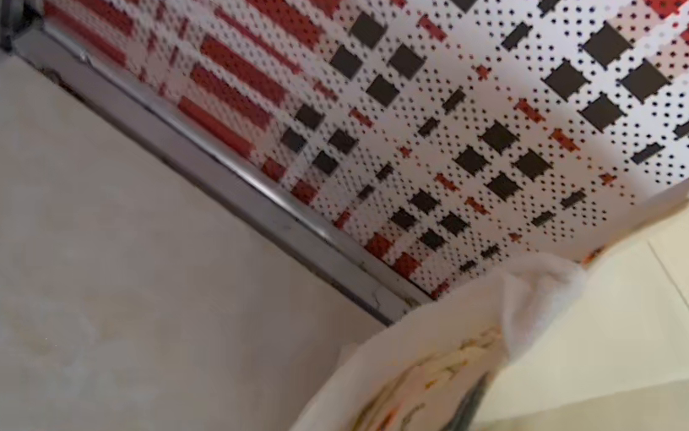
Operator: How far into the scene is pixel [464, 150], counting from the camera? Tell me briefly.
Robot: I'd say 15.7 inches.
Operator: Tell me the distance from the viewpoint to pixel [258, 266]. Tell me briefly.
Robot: That's 17.9 inches.
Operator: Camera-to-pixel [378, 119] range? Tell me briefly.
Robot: 16.3 inches from the camera.
